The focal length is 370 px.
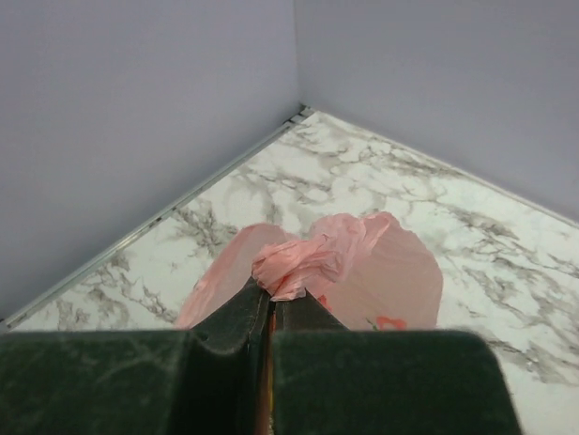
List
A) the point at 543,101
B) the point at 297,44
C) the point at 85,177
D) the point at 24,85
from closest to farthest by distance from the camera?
the point at 24,85 → the point at 543,101 → the point at 85,177 → the point at 297,44

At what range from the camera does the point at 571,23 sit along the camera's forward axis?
41.1 centimetres

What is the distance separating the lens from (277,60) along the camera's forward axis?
0.70m

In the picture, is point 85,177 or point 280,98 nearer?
point 85,177

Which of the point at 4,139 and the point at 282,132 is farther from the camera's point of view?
the point at 282,132

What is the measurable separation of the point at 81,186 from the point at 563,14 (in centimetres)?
64.8

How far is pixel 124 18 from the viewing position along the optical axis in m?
0.47

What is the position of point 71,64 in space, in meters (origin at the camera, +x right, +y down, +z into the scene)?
(-0.266, -0.187, 0.449)

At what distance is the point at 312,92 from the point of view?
76.6 centimetres

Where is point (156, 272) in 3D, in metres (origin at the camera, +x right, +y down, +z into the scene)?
(-0.192, 0.080, 0.531)

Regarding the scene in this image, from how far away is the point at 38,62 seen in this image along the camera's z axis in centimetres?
42.3

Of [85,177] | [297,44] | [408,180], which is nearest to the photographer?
[85,177]

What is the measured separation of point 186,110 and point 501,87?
472 millimetres

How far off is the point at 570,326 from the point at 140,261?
0.57 meters

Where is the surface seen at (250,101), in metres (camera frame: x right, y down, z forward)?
(-0.074, -0.218, 0.697)

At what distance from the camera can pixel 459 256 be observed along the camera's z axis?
20.04 inches

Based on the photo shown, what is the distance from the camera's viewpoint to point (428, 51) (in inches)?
21.42

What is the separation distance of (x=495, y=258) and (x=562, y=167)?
6.33 inches

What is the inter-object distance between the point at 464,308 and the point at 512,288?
0.07 m

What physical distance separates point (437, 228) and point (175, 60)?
462 mm

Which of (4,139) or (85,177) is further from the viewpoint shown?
(85,177)

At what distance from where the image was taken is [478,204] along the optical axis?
568 mm

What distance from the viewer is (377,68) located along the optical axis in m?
0.62
